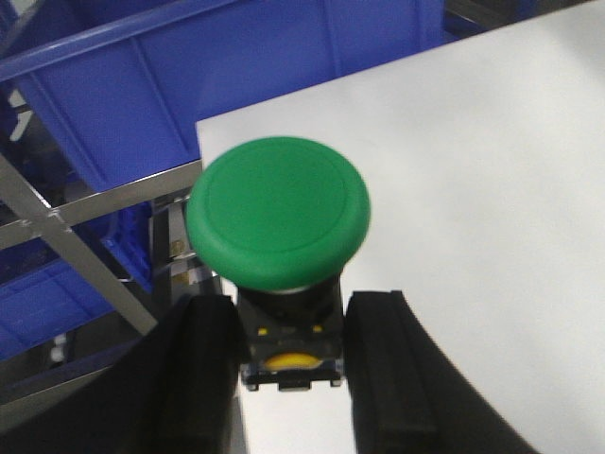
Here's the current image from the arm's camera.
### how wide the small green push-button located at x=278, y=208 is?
3.7 cm

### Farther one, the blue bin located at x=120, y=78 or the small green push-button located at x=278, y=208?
the blue bin

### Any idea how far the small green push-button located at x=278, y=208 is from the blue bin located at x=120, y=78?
42.7 cm

